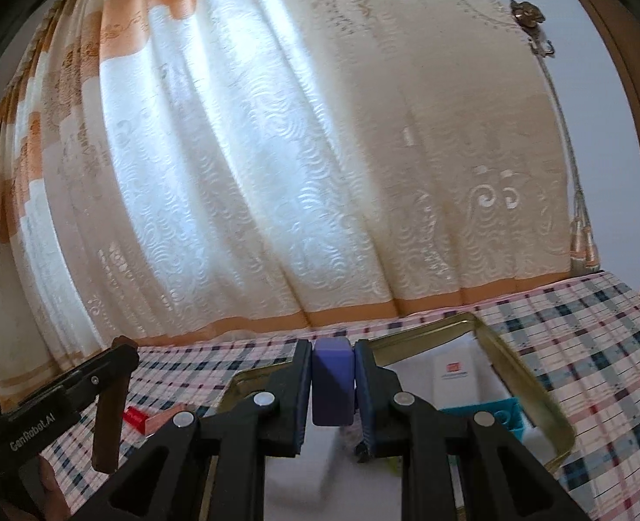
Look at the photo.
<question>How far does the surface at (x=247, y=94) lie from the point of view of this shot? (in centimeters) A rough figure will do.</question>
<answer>It's about 31 cm away.</answer>
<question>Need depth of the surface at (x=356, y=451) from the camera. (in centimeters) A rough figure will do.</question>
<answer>Roughly 17 cm.</answer>
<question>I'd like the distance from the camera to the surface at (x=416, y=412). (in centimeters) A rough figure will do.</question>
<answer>Looks like 7 cm.</answer>
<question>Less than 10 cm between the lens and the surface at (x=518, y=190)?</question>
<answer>no</answer>
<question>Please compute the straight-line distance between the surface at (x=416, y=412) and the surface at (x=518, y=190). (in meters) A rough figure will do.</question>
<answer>My estimate is 0.34 m.</answer>
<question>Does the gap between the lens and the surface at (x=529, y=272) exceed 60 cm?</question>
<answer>no</answer>
